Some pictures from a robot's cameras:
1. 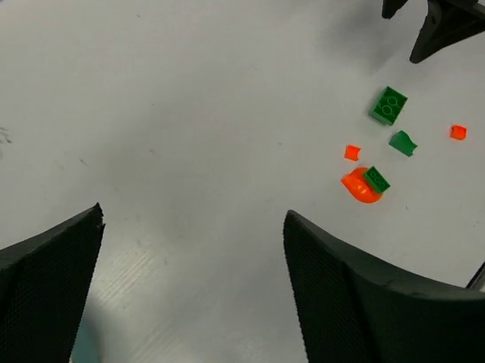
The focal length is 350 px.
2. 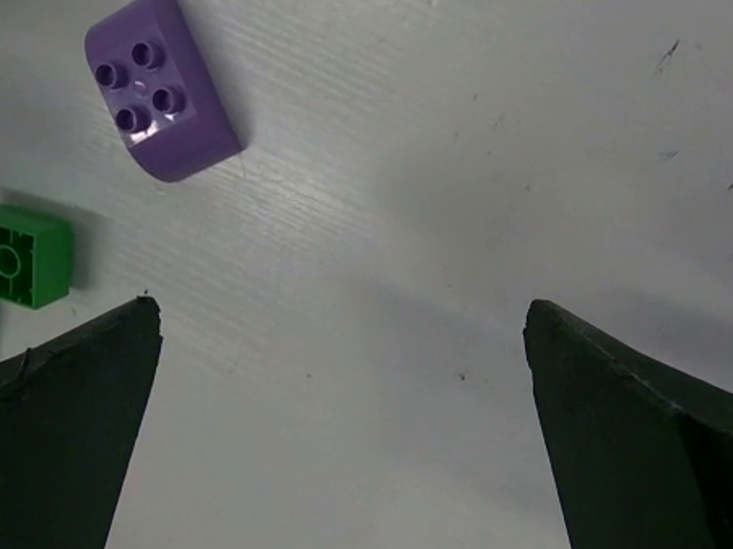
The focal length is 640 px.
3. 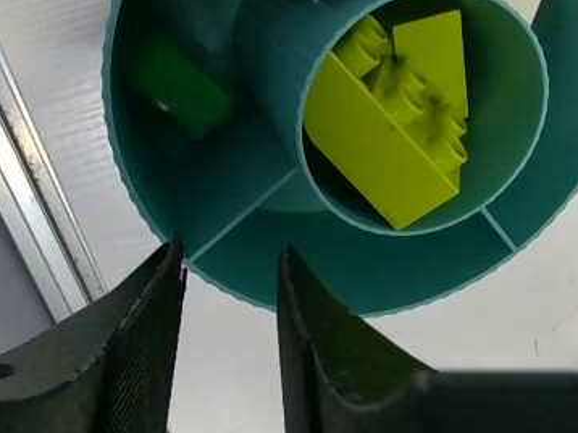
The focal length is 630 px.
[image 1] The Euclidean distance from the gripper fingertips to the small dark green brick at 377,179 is 34.5 cm.
